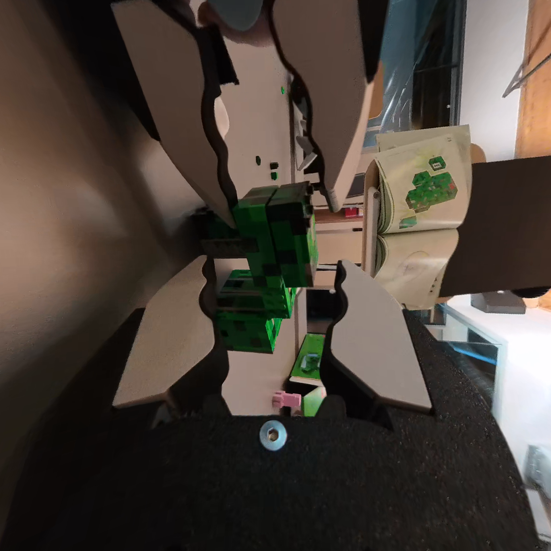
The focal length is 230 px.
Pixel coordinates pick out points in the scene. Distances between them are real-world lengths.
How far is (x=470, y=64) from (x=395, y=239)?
445.4cm

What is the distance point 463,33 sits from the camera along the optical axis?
3.054m

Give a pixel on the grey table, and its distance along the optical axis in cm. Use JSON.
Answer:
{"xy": [74, 208], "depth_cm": 8.7}

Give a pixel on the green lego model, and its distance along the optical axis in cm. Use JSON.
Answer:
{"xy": [268, 262], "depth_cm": 12.5}

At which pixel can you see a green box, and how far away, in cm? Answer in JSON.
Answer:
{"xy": [310, 358], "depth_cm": 53.4}

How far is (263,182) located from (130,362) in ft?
0.924

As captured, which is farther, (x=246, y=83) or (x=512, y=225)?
(x=512, y=225)

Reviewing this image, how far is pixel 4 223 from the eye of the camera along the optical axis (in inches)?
2.70

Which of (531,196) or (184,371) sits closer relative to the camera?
(184,371)

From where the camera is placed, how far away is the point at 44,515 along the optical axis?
4.2cm

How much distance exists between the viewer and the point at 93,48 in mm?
94

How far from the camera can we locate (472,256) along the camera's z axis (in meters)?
0.513

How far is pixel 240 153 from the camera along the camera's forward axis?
23.3cm

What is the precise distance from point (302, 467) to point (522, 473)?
407.0 centimetres

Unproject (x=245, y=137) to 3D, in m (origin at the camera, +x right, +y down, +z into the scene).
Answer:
(-0.032, -0.148, 0.248)

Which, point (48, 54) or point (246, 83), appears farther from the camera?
point (246, 83)

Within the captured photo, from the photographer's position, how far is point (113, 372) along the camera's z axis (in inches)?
2.57

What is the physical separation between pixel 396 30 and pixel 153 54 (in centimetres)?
516.3

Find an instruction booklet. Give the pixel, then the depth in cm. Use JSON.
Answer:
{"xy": [423, 203], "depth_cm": 42.5}

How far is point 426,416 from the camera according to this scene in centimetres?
5.7

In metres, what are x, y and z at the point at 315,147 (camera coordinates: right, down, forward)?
(0.017, -0.056, 0.101)
